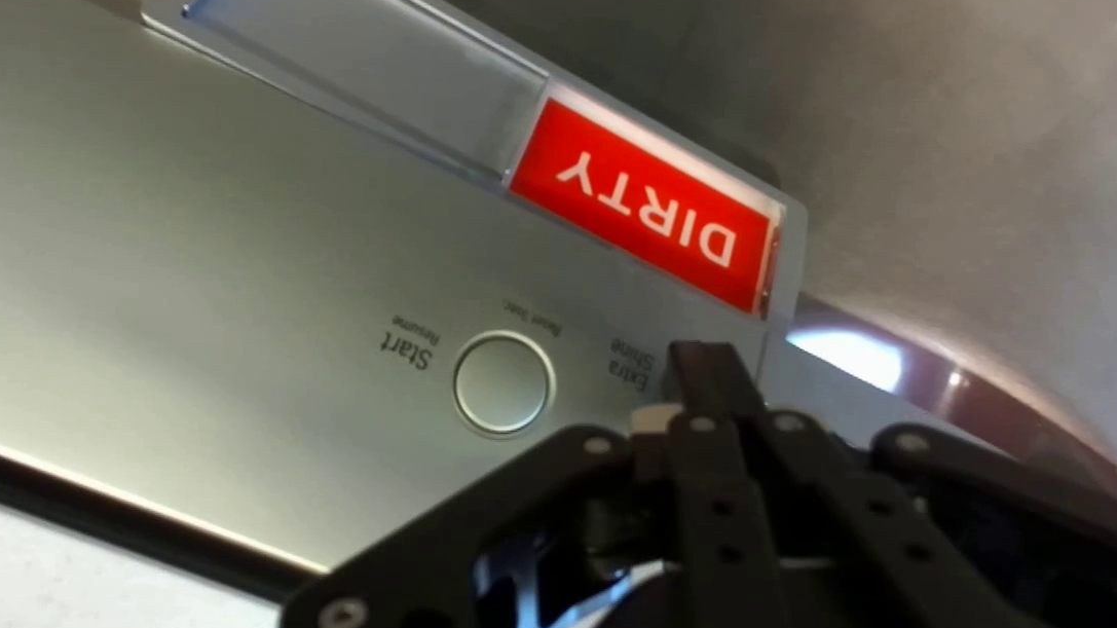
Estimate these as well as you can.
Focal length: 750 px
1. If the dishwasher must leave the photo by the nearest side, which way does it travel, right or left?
Left.
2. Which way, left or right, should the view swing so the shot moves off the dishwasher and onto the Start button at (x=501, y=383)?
Right.
